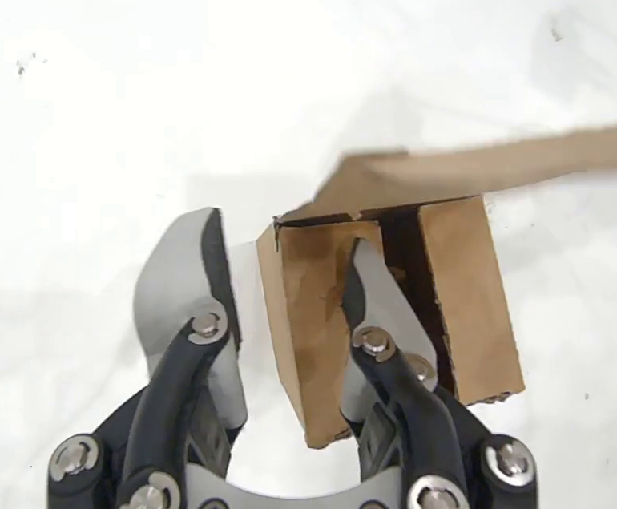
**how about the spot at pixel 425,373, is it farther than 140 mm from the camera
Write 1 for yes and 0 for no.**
0

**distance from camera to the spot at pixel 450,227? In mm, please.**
128 mm

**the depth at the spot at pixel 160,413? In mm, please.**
72 mm

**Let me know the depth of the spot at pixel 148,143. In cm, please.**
19.7 cm

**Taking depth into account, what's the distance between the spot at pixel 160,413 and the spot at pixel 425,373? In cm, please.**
5.8 cm

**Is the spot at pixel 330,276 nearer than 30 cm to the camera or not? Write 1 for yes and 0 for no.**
1

